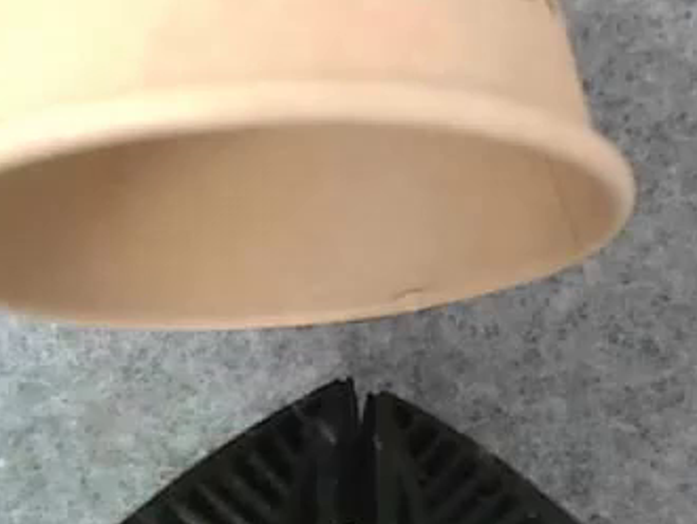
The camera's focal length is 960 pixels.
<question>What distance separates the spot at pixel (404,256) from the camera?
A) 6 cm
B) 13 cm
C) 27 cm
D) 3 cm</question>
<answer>B) 13 cm</answer>
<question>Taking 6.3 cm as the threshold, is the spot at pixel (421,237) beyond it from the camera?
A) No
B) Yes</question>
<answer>B) Yes</answer>
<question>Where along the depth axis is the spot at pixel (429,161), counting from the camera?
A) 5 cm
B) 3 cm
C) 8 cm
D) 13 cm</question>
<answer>D) 13 cm</answer>
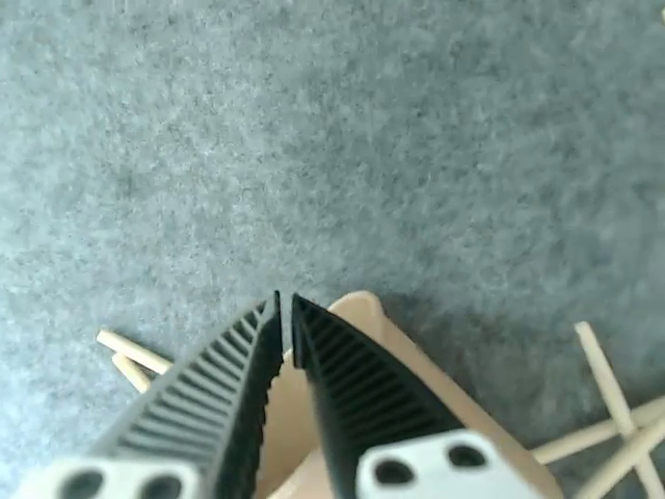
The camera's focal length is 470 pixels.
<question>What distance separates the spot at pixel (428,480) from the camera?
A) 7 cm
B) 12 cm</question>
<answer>A) 7 cm</answer>
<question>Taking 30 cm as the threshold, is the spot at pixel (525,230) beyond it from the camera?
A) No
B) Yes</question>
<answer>A) No</answer>
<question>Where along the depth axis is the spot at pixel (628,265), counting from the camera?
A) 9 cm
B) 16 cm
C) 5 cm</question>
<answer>B) 16 cm</answer>
